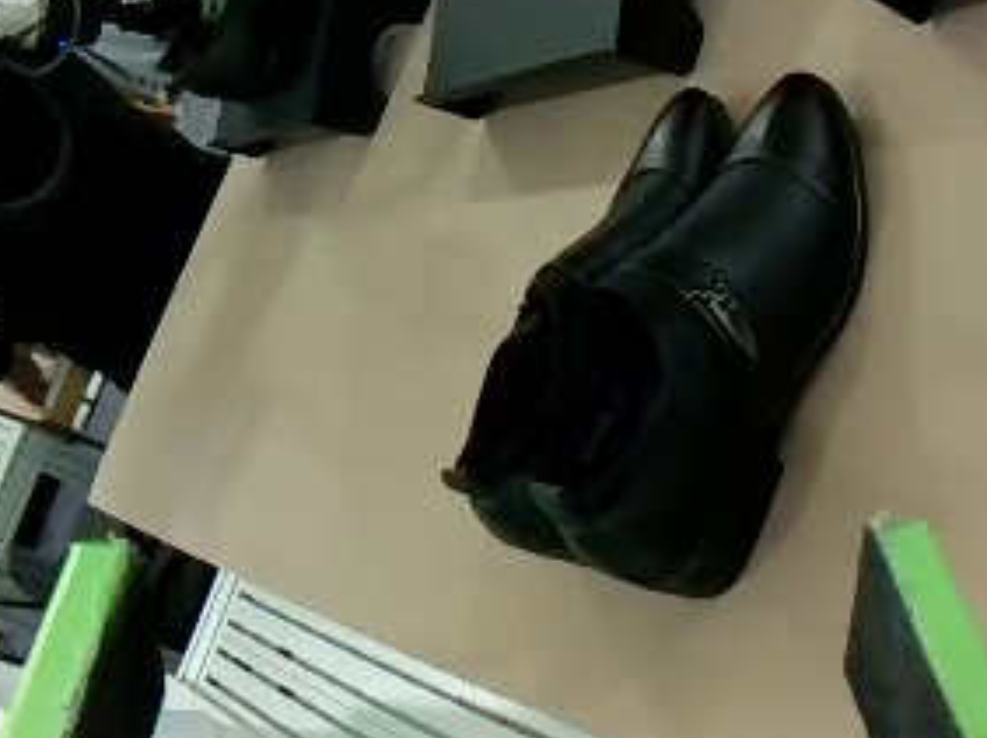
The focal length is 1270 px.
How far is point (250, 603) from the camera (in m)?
1.18
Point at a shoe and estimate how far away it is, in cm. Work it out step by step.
Position in the image: (712, 323)
Edge pixels: (600, 279), (814, 367)
Size in the image = sqrt((814 - 600)^2 + (367 - 279)^2) = 231 px
Physical size ≈ 10.9 cm
Distance from the camera = focal length * physical size / size in the image = 1270 * 10.9 / 231 = 59.9 cm
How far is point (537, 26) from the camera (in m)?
0.81
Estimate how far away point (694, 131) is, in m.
0.68
